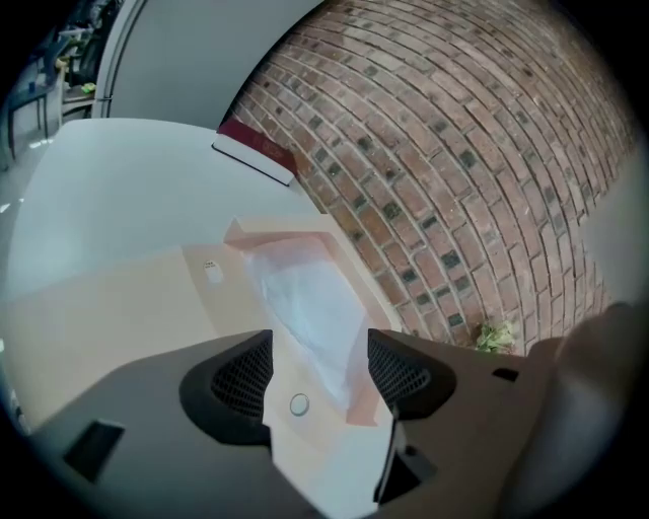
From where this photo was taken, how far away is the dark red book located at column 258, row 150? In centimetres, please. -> 34.6 centimeters or so.
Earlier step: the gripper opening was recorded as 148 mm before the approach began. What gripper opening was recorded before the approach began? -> The recorded gripper opening was 148 mm.
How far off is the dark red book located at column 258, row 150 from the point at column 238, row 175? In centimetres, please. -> About 10.0 centimeters, straight-line.
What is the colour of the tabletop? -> White
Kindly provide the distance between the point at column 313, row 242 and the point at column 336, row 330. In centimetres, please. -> Best guess: 20.8 centimeters.
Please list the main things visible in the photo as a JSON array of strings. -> ["table", "book", "open box", "brick wall", "plant", "gripper"]
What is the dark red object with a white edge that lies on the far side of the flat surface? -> A book
